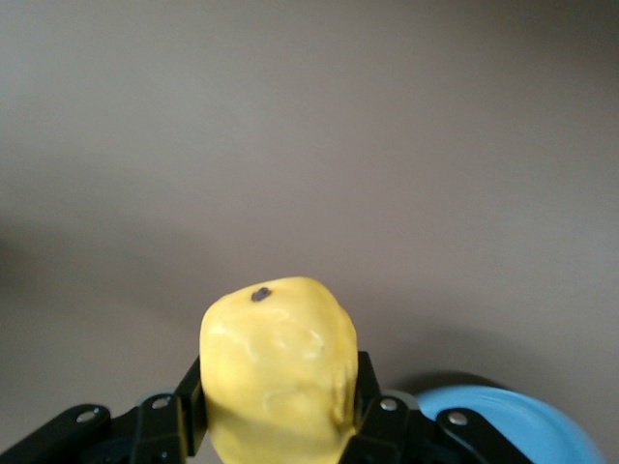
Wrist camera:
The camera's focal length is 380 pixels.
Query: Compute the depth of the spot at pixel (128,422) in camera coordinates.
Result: 112 millimeters or so.
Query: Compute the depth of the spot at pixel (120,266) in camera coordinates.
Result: 339 millimeters or so.
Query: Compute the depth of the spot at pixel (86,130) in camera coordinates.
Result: 332 millimeters or so.
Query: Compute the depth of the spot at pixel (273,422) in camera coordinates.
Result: 123 millimeters or so.
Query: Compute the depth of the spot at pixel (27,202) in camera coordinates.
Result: 341 millimeters or so.
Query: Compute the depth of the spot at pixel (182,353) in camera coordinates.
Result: 340 millimeters or so.
